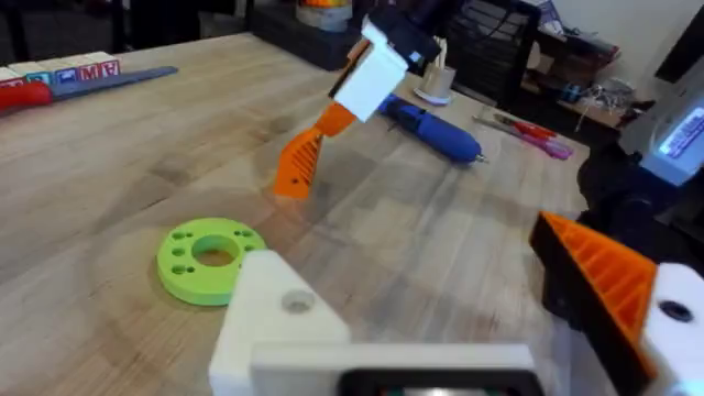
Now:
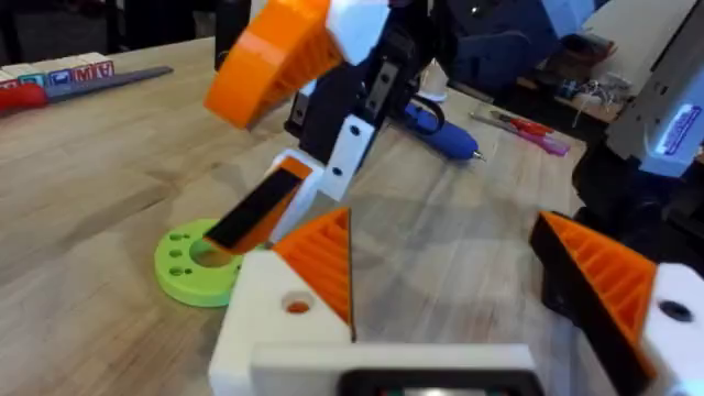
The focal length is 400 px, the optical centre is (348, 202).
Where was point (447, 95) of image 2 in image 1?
[450, 98]
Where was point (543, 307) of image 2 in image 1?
[543, 309]
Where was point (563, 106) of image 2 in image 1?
[567, 110]
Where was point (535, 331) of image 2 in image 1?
[535, 333]
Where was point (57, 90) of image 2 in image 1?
[63, 89]
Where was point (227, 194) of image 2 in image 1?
[230, 193]
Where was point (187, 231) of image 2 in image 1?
[190, 230]
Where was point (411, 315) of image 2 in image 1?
[413, 316]
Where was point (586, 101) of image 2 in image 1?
[590, 106]
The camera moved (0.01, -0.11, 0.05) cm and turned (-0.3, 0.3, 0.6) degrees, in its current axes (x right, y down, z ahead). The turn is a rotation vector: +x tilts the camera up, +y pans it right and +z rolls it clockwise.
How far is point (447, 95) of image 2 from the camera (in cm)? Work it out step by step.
Same point in image 1: (450, 98)
Lens distortion: small
Without the rotation = (450, 98) rotated by (0.3, -0.3, -0.6) degrees = (447, 95)
Shift in x = 447 - 447 = 0 px, too small to triangulate
Depth ~ 88.2 cm
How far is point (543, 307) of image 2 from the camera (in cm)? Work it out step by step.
Same point in image 1: (543, 309)
Lens distortion: small
Without the rotation = (543, 309) rotated by (0.3, -0.3, -0.6) degrees = (541, 304)
Shift in y = 304 - 307 = -3 px, too small to triangulate
Depth ~ 41.7 cm
